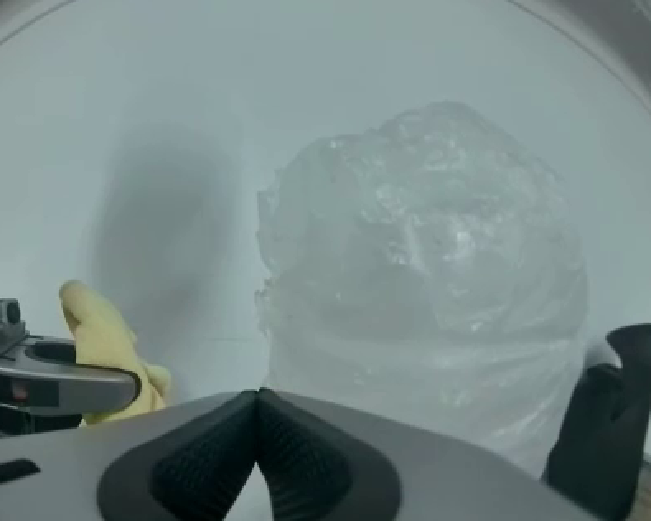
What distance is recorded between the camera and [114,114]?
310 mm

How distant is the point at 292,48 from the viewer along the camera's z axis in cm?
38.5

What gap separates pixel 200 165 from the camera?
1.107 ft

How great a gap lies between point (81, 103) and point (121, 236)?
1.064 feet

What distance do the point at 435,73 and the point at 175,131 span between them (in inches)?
19.83

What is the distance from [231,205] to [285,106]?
0.191m

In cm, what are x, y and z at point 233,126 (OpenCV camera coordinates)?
(-13.7, -21.8, 35.3)

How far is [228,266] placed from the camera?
33.5 cm

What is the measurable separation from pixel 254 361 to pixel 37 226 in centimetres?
48.3

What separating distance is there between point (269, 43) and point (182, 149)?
10.51 inches

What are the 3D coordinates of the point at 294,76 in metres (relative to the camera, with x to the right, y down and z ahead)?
(-0.037, -0.319, 0.380)

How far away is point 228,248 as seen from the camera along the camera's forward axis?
0.337 metres

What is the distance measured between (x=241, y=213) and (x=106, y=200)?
23.7 centimetres

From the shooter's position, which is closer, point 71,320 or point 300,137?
point 71,320

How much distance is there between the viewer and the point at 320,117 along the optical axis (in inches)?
15.05

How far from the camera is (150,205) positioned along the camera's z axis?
1.039ft

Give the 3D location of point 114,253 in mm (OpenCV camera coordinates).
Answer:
(-325, -16, 298)

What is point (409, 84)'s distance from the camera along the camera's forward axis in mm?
422

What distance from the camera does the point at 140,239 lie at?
1.015ft

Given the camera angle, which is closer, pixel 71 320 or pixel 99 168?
pixel 71 320
